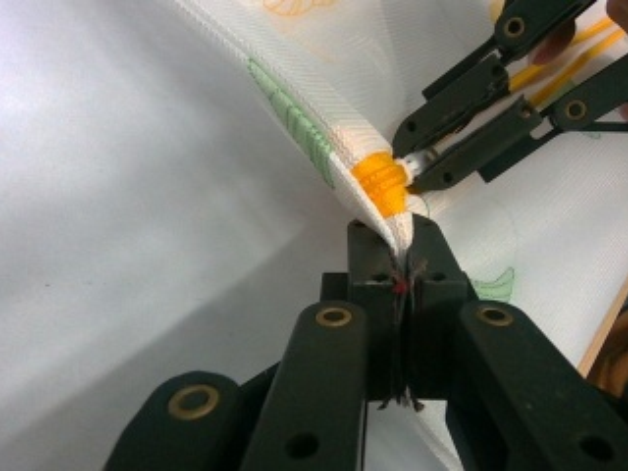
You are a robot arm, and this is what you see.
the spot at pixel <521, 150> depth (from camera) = 14 centimetres.
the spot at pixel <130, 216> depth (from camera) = 11 centimetres.
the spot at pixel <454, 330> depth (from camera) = 7 centimetres.
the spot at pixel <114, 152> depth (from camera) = 12 centimetres.
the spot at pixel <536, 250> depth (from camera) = 17 centimetres.
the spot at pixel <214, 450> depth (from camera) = 5 centimetres.
